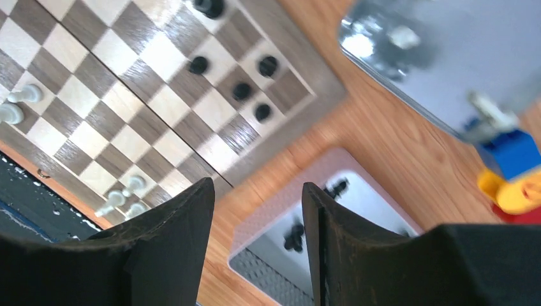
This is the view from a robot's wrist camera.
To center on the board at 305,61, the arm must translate right.
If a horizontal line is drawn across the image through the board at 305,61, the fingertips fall below it.
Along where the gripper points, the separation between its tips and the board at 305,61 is 0.121 m.
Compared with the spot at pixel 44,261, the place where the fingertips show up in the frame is higher.
